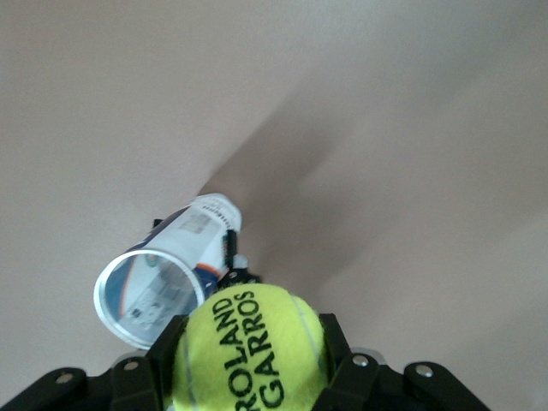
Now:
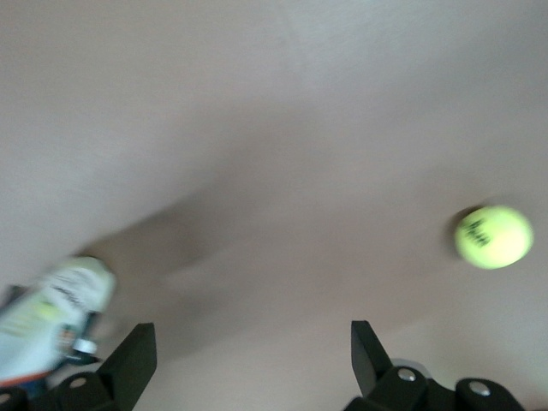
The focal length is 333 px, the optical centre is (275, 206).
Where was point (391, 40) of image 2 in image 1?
out of view
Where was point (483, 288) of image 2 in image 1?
out of view
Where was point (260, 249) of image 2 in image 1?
[387, 126]
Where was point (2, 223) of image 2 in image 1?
[132, 177]
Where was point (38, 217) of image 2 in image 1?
[161, 161]
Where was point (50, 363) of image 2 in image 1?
[220, 266]
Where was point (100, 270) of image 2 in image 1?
[230, 196]
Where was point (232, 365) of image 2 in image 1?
[383, 273]
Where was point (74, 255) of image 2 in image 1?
[202, 191]
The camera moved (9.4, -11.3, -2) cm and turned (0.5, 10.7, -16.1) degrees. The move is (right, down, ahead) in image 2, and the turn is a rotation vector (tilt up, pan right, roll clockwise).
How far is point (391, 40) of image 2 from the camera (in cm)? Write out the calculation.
In image 1: out of view, so can't triangulate
Estimated depth ≈ 33.3 cm
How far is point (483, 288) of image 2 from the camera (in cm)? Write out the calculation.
In image 1: out of view, so can't triangulate
Estimated depth ≈ 43.9 cm
